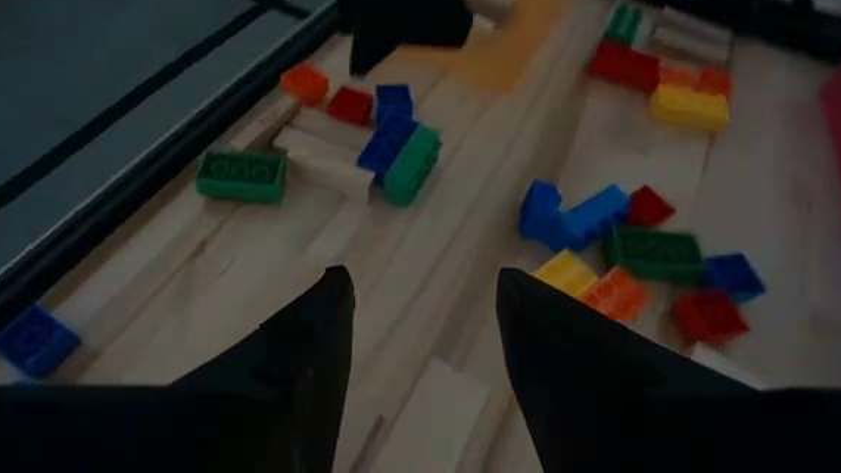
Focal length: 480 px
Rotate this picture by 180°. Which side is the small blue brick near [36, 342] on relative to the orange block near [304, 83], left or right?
right
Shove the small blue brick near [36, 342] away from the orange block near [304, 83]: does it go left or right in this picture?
left
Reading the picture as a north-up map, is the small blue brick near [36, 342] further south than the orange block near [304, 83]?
yes
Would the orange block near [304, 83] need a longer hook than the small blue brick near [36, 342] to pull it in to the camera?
yes
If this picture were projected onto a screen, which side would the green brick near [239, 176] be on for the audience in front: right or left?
left
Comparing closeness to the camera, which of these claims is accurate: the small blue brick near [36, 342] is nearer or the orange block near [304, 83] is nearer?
the small blue brick is nearer
